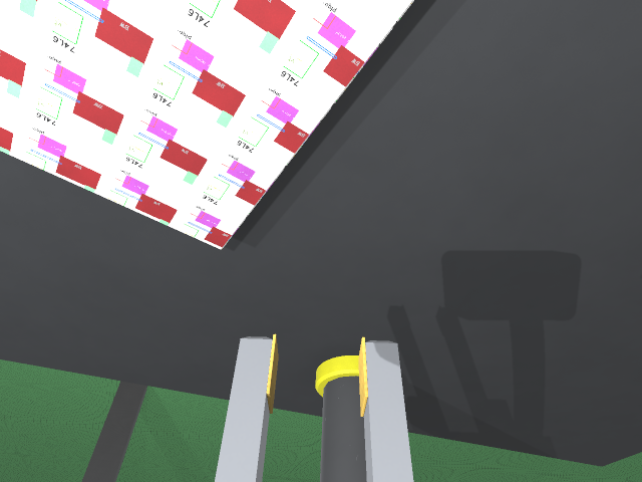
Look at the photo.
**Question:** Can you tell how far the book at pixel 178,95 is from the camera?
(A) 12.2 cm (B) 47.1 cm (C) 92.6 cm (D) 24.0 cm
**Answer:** (D)

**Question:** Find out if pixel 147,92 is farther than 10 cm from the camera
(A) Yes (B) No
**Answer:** (A)

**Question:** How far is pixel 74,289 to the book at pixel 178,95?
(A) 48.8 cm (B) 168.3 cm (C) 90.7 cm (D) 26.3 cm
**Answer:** (D)

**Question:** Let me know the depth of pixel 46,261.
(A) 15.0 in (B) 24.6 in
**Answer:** (A)

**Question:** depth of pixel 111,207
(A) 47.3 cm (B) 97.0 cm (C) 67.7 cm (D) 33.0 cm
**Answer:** (D)

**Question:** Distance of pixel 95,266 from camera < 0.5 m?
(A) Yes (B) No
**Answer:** (A)

